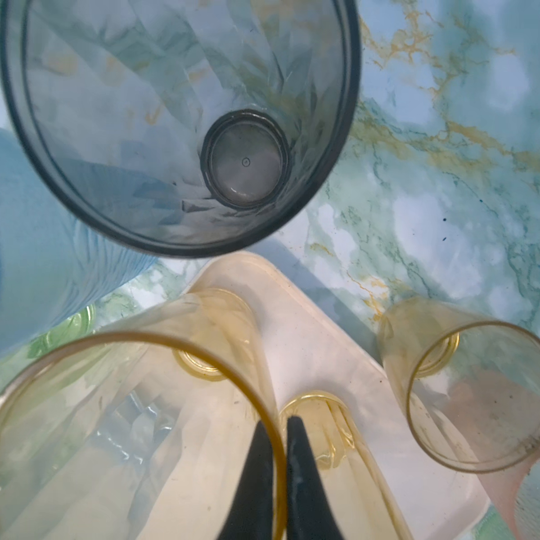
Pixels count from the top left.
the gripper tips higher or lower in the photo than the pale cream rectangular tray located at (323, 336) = lower
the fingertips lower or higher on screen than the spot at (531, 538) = higher
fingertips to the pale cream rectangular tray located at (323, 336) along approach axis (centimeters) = 11.1
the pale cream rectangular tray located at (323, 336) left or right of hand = right
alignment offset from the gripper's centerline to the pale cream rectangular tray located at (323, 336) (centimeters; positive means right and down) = (3.8, 5.7)
